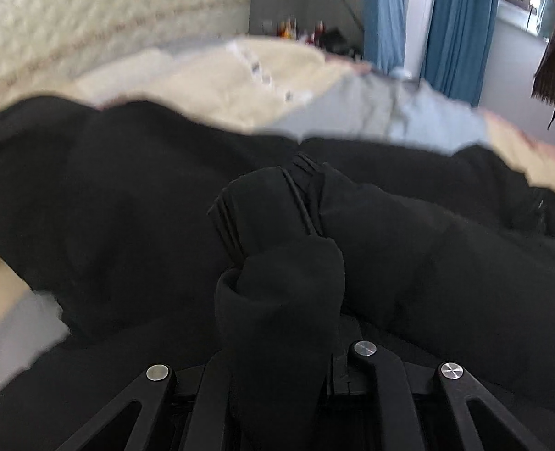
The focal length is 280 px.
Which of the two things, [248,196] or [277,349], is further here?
[248,196]

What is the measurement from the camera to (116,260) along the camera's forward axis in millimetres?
133

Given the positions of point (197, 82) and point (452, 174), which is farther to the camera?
point (197, 82)

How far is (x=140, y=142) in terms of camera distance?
0.165 m

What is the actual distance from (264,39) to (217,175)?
16.56 inches

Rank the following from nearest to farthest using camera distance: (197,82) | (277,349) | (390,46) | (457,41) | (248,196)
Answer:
(277,349) → (248,196) → (197,82) → (390,46) → (457,41)

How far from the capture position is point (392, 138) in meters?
0.318

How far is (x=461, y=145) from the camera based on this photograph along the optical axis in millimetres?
319

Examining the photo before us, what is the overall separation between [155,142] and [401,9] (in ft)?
3.101

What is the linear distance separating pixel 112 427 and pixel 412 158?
0.769 feet

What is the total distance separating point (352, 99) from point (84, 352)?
438 mm

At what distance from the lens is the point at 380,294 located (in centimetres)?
11.1

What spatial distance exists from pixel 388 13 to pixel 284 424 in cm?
89.4

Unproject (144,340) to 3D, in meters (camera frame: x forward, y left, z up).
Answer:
(0.121, 0.067, -0.057)

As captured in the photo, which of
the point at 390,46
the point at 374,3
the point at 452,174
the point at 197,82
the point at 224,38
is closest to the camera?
the point at 452,174

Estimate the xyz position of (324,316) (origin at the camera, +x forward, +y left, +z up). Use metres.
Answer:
(0.075, -0.013, -0.026)

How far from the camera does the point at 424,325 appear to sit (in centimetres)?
10.6

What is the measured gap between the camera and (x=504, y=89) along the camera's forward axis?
1.165 meters

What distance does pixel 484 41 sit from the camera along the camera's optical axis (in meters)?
1.019

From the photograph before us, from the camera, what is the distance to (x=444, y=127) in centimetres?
34.6

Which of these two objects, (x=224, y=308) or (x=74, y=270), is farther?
(x=74, y=270)

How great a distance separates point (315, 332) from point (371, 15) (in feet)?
2.569

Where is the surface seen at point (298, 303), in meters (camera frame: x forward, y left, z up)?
(0.075, -0.006, -0.021)
